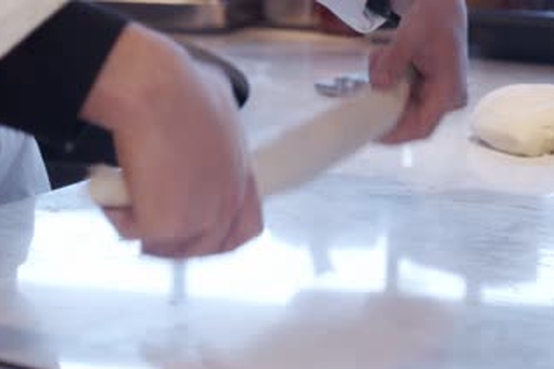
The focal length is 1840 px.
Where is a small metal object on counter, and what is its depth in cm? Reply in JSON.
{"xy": [342, 86], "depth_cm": 213.3}
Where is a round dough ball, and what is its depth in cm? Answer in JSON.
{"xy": [532, 120], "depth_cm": 185.9}
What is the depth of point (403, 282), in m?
1.491
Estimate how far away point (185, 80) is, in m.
1.226
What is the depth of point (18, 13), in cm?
122.9
